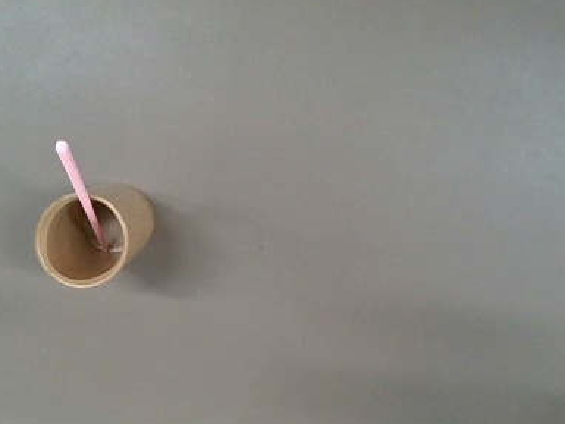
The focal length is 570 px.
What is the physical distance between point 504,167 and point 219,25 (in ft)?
1.045

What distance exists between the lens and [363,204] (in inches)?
23.60

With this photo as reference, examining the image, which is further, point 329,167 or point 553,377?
point 553,377

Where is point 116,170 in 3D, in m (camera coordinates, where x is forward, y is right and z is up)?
(0.582, -0.172, 0.042)

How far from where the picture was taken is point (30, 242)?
587mm

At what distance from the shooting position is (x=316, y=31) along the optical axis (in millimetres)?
575

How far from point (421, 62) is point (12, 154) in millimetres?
423

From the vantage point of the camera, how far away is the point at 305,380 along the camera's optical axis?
24.52 inches

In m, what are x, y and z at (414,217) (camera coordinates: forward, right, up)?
(0.604, 0.135, -0.007)

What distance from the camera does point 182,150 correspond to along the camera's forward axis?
1.912 ft

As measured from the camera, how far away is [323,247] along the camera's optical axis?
1.979ft

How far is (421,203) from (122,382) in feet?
1.243

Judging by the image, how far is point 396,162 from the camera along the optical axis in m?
0.596

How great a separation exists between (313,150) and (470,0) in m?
0.202

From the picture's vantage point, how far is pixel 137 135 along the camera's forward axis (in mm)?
578

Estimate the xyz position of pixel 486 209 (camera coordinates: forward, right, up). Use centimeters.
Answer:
(60.7, 20.8, 0.2)

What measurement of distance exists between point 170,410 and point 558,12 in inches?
22.34

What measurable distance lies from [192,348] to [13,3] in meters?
0.396

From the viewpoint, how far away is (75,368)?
0.607 meters
